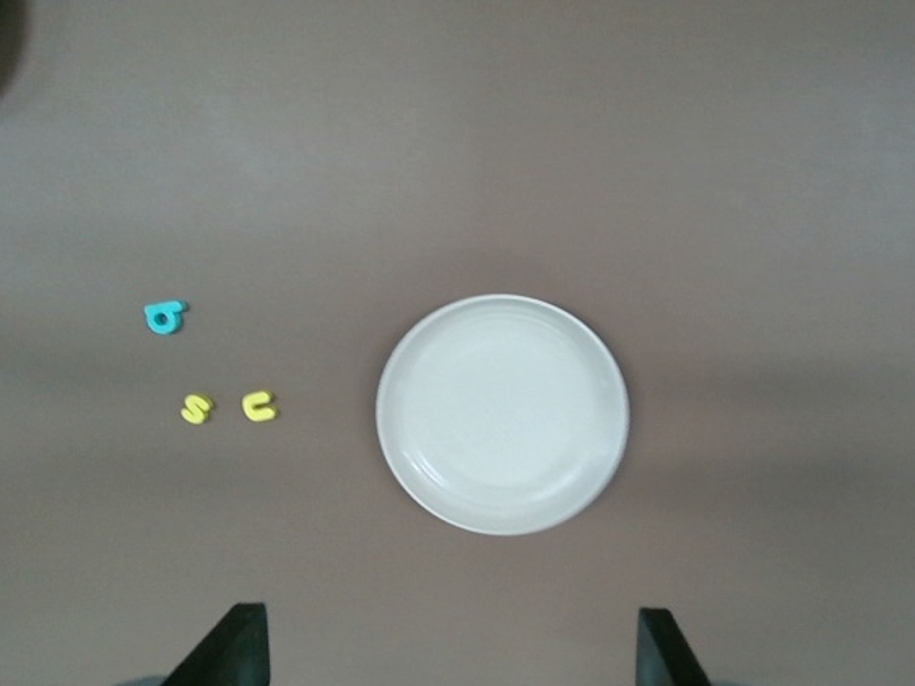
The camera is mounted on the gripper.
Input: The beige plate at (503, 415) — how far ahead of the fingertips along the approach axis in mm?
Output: 358 mm
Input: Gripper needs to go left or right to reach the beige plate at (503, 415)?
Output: Right
